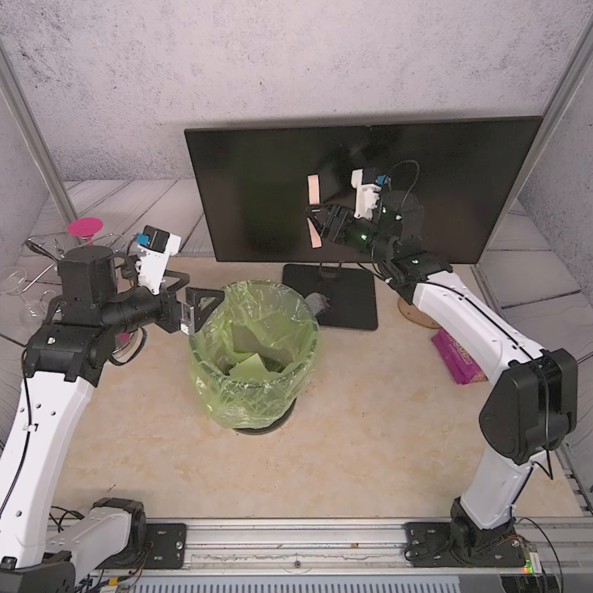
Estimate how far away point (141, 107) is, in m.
0.937
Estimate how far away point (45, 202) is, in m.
1.049
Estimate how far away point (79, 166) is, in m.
1.046
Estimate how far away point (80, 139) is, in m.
0.991
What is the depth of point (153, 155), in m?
1.027
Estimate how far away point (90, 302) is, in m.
0.498
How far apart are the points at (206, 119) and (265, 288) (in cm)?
43.8
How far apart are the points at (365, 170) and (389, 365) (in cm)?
49.6
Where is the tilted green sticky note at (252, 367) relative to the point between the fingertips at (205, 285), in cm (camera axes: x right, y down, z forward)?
7.3, 18.3, 23.5
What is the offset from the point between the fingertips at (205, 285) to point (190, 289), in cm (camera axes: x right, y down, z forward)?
-0.8, 0.4, -9.6
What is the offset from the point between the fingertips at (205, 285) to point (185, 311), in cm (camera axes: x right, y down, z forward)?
-1.7, 3.6, -8.9
